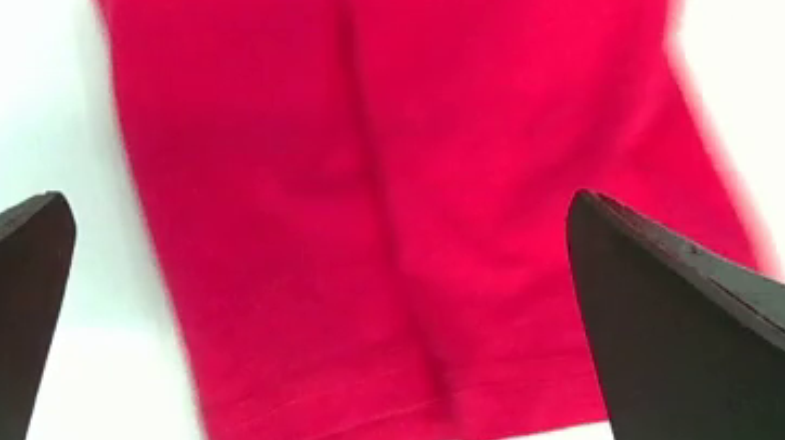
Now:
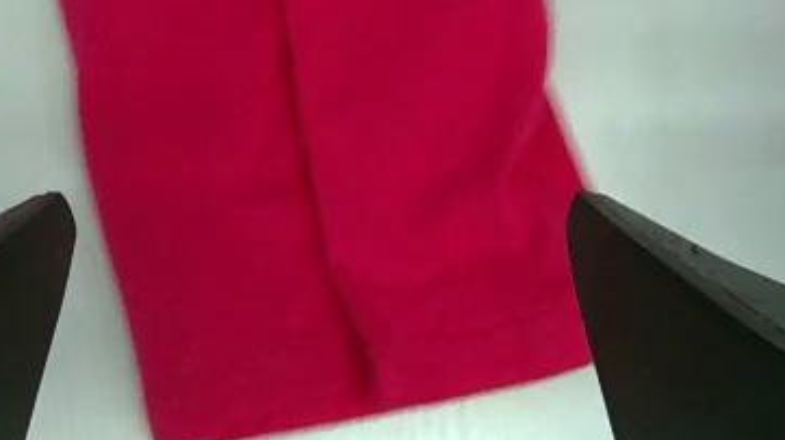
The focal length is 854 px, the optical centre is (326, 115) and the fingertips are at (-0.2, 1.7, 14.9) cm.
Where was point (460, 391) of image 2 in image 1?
[566, 418]
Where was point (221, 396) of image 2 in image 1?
[285, 412]
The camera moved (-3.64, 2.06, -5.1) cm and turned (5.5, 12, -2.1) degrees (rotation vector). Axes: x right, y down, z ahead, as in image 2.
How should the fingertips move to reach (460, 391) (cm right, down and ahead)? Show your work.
Same point in image 1: (566, 418)
Lens distortion: small
With the camera's turn undone = (566, 418) rotated by (-5.5, -12, 2.1) degrees = (374, 507)
Parallax in y = 507 - 391 = 116 px
Pixels from centre = 507 - 115 = 392 px
Depth = (focal length * move down - pixels from centre * move ahead) / parallax = (854 * 2.06 - 392 * (-5.1)) / 116 = (1759.24 - (-1999.2)) / 116 = 3758.44 / 116 = 32.4 cm
Right of the camera = (x - centre x) * depth / focal length = (460 - 326) * 32.4 / 854 = 5.1 cm
Down from the camera = (y - centre y) * depth / focal length = (391 - 115) * 32.4 / 854 = 10.5 cm
From the fingertips = (right, down, depth) - fingertips = (5.1, 10.5, 32.4) - (-0.2, 1.7, 14.9) = (5.3, 8.8, 17.5) cm
Is that point where the fingertips would close? no
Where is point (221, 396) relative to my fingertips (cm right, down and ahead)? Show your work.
Same point in image 1: (285, 412)
Lens distortion: small
With the camera's turn undone = (285, 412) rotated by (-5.5, -12, 2.1) degrees = (82, 515)
Parallax in x = 82 - 221 = -139 px
Pixels from centre = 82 - 326 = -244 px
Depth = (focal length * move right - pixels from centre * move ahead) / parallax = (854 * (-3.64) - (-244) * (-5.1)) / (-139) = (-3108.56 - 1244.4) / (-139) = -4352.96 / (-139) = 31.3 cm
Right of the camera = (x - centre x) * depth / focal length = (221 - 326) * 31.3 / 854 = -3.8 cm
Down from the camera = (y - centre y) * depth / focal length = (396 - 115) * 31.3 / 854 = 10.3 cm
From the fingertips = (right, down, depth) - fingertips = (-3.8, 10.3, 31.3) - (-0.2, 1.7, 14.9) = (-3.6, 8.6, 16.4) cm
Is that point where the fingertips would close? no
